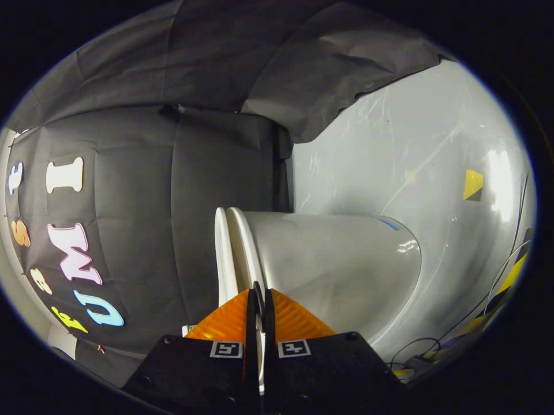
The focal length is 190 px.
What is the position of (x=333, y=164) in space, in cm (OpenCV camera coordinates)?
(16.6, -14.4, 52.2)

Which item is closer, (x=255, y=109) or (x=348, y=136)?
(x=348, y=136)

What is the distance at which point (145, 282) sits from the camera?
2.070 ft

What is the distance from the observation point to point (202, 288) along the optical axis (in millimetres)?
739

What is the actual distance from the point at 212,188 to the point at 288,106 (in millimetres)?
452

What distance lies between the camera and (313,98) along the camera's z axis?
50.2 centimetres

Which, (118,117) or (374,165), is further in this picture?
(118,117)

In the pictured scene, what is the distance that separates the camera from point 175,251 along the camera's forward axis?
0.662 metres

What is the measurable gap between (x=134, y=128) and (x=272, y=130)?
58.3cm

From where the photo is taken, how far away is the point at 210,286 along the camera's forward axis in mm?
751

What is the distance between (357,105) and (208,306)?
3.569 feet

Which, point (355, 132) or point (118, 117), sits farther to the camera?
point (118, 117)

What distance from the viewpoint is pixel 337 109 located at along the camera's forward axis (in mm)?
467

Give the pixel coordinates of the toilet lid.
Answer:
(223,254)

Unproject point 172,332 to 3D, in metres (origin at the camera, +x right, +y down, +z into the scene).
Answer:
(-0.596, 0.841, 0.738)

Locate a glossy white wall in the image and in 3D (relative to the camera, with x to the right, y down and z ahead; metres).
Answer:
(407, 155), at (0.255, -0.117, 0.292)

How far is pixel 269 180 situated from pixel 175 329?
3.511 ft

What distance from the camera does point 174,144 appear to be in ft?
1.975

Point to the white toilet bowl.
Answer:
(343,265)

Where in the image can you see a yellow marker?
(472, 184)

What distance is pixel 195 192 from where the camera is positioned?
2.158 feet
